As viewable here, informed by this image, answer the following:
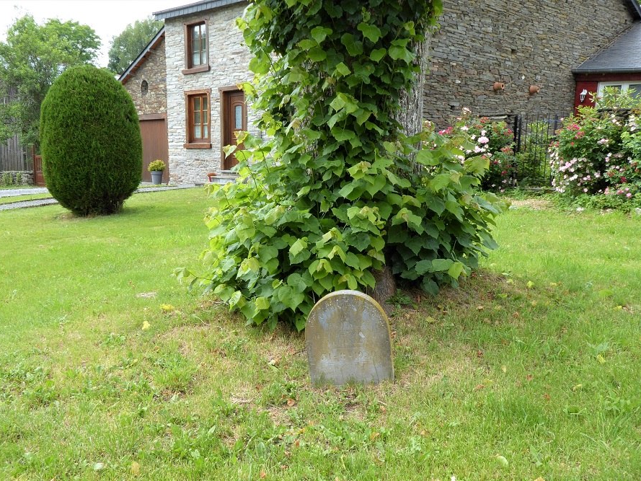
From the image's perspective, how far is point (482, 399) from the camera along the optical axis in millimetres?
2849

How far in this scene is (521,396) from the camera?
2.80m

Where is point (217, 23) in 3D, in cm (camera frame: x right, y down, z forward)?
(-303, -638, 1560)

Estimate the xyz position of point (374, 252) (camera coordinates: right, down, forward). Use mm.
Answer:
(358, 81, 3545)

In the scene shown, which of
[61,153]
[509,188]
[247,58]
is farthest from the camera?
[247,58]

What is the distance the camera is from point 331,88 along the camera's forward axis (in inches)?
148

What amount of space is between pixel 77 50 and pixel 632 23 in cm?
2109

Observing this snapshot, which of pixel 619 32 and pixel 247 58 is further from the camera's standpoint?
pixel 619 32

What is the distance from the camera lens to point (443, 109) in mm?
13382

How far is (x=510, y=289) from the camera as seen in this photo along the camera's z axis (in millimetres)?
4492

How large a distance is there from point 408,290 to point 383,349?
3.87 ft

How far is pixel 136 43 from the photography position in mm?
49510

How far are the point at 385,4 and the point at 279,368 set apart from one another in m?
2.50

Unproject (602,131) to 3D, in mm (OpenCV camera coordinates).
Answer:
(4596, -1776, 8815)

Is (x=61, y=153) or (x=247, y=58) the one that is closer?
(x=61, y=153)

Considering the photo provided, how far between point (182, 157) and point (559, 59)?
40.2ft

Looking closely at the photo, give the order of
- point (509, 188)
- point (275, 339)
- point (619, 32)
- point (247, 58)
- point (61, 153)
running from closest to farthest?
point (275, 339), point (61, 153), point (509, 188), point (247, 58), point (619, 32)

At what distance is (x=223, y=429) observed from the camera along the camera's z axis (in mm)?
2669

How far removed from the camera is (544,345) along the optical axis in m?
3.45

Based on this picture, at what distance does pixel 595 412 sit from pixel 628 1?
2043cm

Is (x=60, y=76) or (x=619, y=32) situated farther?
(x=619, y=32)

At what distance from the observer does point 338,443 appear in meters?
2.55

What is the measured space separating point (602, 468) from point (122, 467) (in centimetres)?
207
